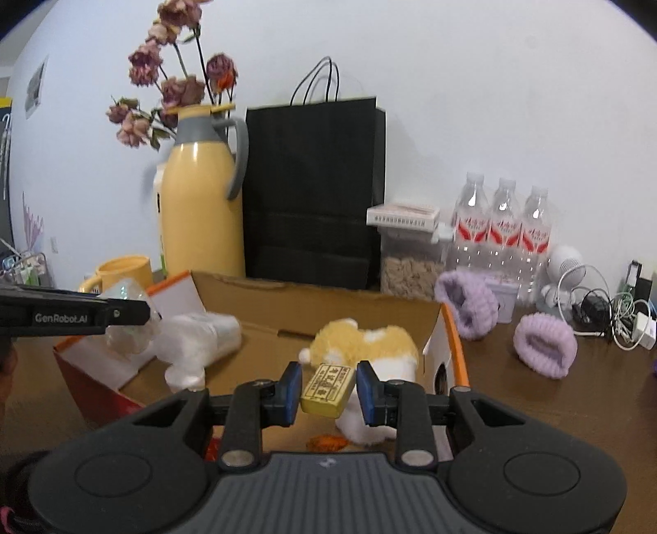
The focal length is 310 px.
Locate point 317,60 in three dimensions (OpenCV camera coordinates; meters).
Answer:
(-0.024, -0.479, 0.486)

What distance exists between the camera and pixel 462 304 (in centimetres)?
37.7

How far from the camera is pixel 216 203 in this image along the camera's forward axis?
41.2cm

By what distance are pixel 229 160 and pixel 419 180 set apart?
0.34 m

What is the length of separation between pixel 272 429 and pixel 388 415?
17.1 cm

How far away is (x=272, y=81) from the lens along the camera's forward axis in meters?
0.53

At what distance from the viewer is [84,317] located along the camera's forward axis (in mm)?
123

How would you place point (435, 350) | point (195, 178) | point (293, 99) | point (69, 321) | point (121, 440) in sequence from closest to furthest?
point (121, 440) → point (69, 321) → point (435, 350) → point (195, 178) → point (293, 99)

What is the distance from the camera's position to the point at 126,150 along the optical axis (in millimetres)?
726

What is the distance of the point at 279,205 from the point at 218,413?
477 mm

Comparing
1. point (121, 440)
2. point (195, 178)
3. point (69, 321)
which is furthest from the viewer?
point (195, 178)

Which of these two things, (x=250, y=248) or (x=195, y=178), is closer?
(x=195, y=178)

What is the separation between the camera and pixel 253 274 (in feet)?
1.88

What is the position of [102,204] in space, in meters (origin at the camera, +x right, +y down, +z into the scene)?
(-0.815, -0.330, 0.837)

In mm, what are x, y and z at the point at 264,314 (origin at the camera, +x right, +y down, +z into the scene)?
(-81, 23, 375)

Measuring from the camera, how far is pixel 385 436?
203 millimetres

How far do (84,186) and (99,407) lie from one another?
1144 mm

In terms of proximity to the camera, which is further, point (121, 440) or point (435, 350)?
point (435, 350)

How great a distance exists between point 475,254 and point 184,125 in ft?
1.72

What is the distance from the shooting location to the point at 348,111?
412mm

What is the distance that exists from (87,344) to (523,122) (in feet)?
2.35

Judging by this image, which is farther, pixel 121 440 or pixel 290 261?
pixel 290 261

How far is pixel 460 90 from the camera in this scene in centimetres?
42.9
